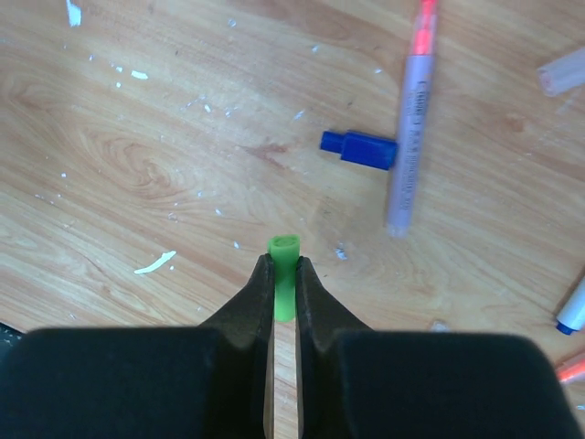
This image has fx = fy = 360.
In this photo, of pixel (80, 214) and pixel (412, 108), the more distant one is pixel (80, 214).
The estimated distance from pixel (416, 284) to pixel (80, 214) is 19.8cm.
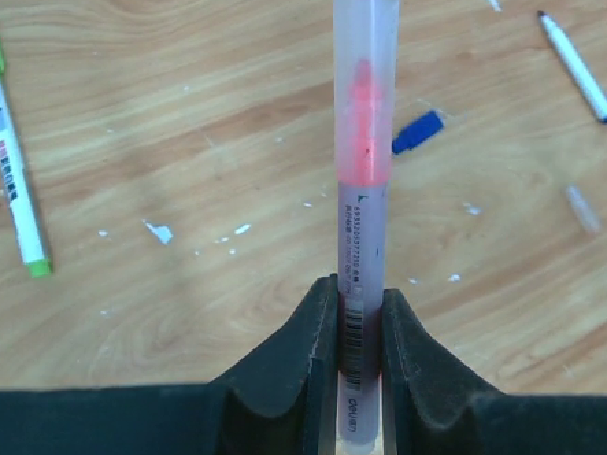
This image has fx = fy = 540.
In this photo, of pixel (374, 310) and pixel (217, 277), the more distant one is pixel (217, 277).
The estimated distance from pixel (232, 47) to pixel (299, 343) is 24.4cm.
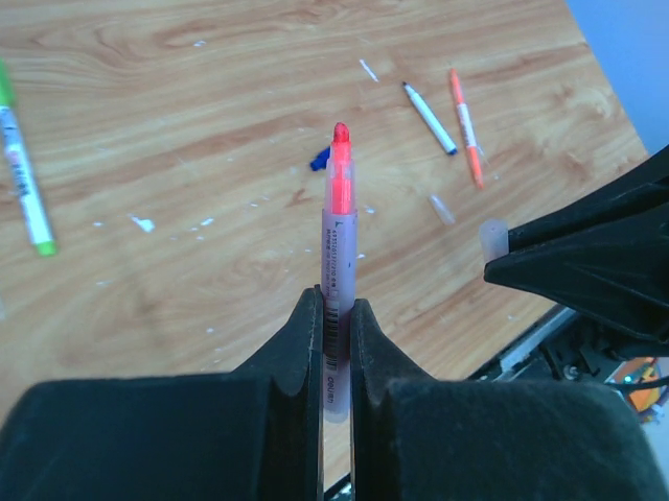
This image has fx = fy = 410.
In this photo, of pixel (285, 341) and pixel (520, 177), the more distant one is pixel (520, 177).
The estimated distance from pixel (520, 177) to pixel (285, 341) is 41.5cm.
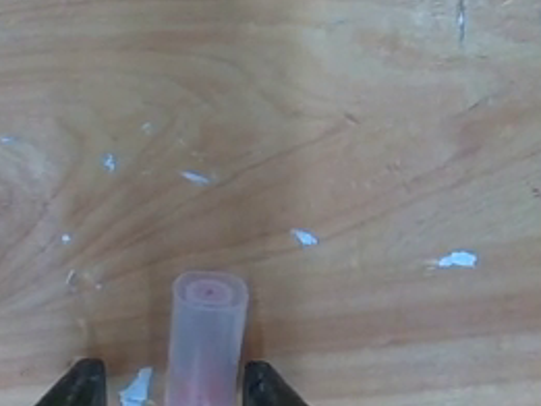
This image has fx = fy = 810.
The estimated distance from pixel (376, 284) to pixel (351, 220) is 1.3cm.
